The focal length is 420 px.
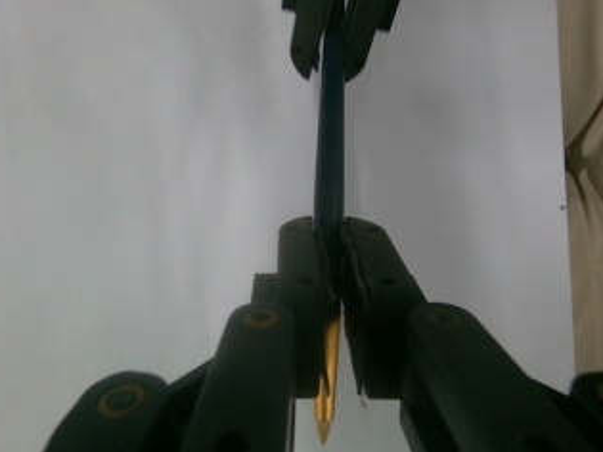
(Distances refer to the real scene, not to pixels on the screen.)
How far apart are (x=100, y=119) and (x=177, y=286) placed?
0.261ft

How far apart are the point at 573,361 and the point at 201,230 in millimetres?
187

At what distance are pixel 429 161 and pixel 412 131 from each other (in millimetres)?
16

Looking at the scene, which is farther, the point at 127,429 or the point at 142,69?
the point at 142,69

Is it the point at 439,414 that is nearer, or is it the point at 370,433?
the point at 439,414

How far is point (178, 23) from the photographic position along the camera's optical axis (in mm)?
179

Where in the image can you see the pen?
[328,140]

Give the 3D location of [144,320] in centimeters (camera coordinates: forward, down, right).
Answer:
(18.0, 4.2, -6.9)

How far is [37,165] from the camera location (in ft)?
0.57

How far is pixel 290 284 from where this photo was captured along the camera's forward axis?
0.239 ft

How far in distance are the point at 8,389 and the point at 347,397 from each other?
14.8 cm

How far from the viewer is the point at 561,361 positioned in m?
0.20

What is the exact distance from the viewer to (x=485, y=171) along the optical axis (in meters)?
0.20

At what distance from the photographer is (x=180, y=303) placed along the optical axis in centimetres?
18.1

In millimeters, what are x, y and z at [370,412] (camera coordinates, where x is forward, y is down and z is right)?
(190, 85, 31)

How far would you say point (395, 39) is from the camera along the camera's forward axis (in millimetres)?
190

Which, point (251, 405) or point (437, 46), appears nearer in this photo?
point (251, 405)

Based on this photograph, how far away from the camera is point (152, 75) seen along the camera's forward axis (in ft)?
0.59
